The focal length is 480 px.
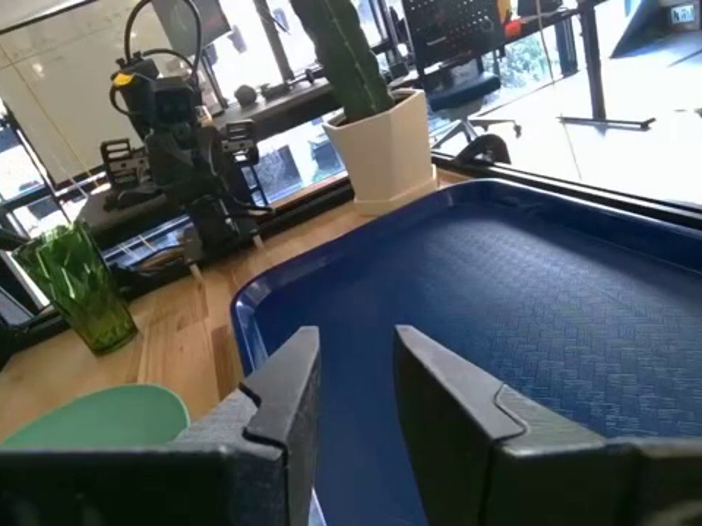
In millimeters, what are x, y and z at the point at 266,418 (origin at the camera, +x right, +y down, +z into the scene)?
(-11, 21, 63)

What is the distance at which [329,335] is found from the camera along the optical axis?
449 millimetres

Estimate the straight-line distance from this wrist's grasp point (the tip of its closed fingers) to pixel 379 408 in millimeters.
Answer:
251

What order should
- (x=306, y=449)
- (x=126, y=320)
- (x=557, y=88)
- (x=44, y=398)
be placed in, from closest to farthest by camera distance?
(x=306, y=449) → (x=44, y=398) → (x=126, y=320) → (x=557, y=88)

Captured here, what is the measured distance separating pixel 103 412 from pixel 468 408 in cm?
43.7

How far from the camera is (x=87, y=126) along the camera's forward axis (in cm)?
290.5

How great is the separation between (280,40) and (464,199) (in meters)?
1.156

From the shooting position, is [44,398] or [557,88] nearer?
[44,398]

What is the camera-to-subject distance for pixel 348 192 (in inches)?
31.43

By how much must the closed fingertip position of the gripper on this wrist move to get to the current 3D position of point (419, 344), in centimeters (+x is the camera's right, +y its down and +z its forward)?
(1.2, -0.3, -1.4)

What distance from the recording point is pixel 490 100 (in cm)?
362.2

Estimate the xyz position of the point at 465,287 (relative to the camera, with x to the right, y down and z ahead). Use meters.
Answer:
(0.105, 0.022, 0.450)

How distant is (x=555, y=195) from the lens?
50.4 centimetres

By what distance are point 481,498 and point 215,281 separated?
2.119 ft

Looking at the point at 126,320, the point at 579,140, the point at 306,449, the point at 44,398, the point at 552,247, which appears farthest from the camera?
the point at 579,140

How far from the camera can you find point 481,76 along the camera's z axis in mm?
3535

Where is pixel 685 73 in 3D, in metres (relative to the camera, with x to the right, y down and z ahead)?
(2.317, -1.320, 3.485)

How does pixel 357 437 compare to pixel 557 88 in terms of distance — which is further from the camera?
pixel 557 88

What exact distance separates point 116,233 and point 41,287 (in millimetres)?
517

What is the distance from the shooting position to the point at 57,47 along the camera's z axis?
2741 millimetres

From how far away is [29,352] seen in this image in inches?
26.58

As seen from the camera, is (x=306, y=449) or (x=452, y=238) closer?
(x=306, y=449)

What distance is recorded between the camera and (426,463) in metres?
0.085

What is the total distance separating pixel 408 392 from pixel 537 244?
42.0cm

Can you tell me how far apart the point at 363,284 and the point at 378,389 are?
16.9 cm

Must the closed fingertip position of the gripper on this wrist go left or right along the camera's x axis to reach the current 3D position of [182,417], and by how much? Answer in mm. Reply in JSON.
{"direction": "left", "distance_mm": 133}

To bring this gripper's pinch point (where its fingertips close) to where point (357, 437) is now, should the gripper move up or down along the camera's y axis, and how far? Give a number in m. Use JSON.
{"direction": "down", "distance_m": 0.101}
